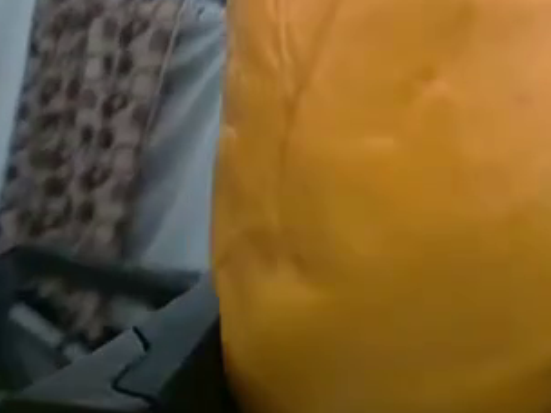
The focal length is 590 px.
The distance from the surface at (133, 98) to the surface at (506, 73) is 237.0 centimeters.
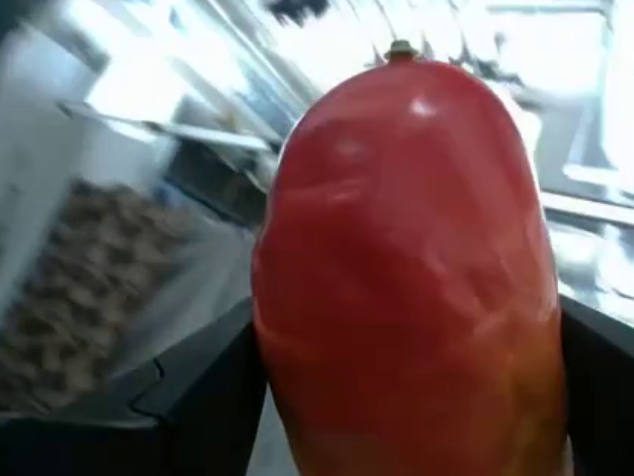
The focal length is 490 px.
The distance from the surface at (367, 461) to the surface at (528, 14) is 214.1 centimeters.
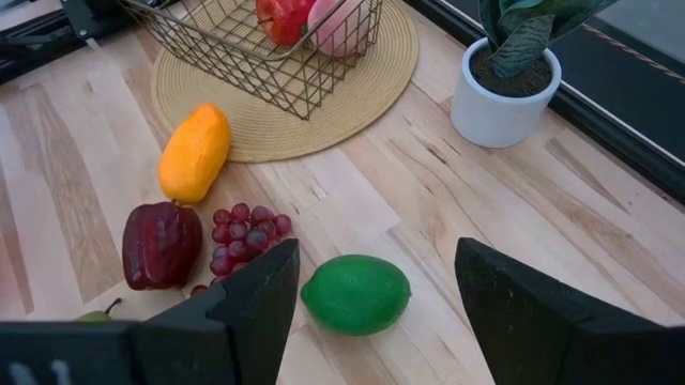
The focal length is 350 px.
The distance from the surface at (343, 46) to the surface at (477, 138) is 19.8 centimeters.
